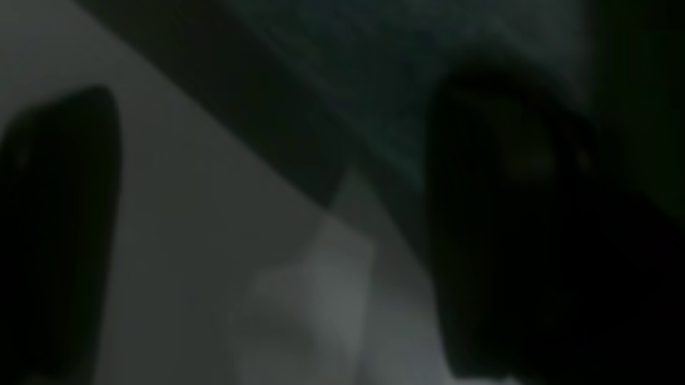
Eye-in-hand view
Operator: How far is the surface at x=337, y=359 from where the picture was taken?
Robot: 4.9 in
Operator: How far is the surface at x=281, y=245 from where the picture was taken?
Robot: 4.7 in
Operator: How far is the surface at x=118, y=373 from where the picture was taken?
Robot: 4.3 in
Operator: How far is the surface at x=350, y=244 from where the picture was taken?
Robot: 4.9 in
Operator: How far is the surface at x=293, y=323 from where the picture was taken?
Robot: 4.8 in
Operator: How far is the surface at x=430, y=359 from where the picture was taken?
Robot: 5.2 in
